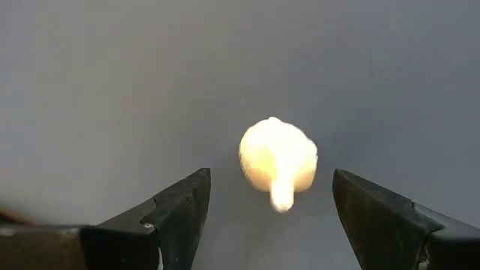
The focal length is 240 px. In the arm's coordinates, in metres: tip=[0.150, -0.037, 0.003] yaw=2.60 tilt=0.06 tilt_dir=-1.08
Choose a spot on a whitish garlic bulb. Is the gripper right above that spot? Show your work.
Whitish garlic bulb: pixel (277, 154)
Spot straight below the gripper: (264, 180)
Gap right in the picture ≈ 0.004 m
Gap up in the picture ≈ 0.016 m
Picture right, in the arm's axes = (cos(yaw), sin(yaw)) = (cos(2.60), sin(2.60)) = (-0.857, 0.516)
Picture up, in the arm's axes = (-sin(yaw), cos(yaw)) = (-0.516, -0.857)
Move = gap right · picture right + gap up · picture up = 0.004 · (-0.857, 0.516) + 0.016 · (-0.516, -0.857) = (-0.012, -0.012) m
Target = tip + move = (0.150, -0.037) + (-0.012, -0.012) = (0.138, -0.049) m
Length of the move = √((-0.012)² + (-0.012)²) = 0.017 m
Lined up (within 0.02 m)? 0.017 < 0.02, so yes
